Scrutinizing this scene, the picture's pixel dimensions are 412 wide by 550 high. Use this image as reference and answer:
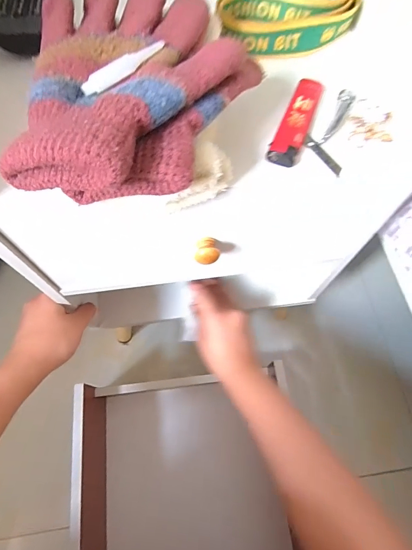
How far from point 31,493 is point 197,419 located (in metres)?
0.321

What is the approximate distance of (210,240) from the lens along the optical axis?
29.3cm

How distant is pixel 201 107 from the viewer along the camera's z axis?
184 millimetres

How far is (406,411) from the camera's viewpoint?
0.573m

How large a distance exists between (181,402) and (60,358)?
33.8 centimetres

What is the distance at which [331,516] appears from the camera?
0.915 ft

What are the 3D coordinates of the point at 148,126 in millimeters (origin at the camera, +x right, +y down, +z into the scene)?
(-28, -73, 168)

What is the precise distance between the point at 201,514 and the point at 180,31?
655 millimetres

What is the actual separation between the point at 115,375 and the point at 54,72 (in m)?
0.504

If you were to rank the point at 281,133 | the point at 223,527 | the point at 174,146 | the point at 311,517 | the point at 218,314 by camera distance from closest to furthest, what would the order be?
1. the point at 174,146
2. the point at 281,133
3. the point at 311,517
4. the point at 218,314
5. the point at 223,527

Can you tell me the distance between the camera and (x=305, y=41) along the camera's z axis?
0.884ft

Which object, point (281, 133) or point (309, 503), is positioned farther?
point (309, 503)

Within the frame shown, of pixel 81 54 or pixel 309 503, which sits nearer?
pixel 81 54

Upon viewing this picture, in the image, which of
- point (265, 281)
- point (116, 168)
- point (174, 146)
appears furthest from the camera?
point (265, 281)

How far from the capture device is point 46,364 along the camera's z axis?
1.082 feet

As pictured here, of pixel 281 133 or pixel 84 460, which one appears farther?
pixel 84 460

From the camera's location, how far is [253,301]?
492 mm

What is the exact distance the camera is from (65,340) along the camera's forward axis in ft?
1.159

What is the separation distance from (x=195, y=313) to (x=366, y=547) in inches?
11.60

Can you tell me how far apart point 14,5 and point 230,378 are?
40.0cm

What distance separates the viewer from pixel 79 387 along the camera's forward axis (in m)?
0.455

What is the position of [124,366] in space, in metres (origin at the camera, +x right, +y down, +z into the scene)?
(-0.142, 0.161, 0.598)

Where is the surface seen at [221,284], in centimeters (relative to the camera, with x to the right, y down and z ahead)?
(2.2, 1.3, 48.3)
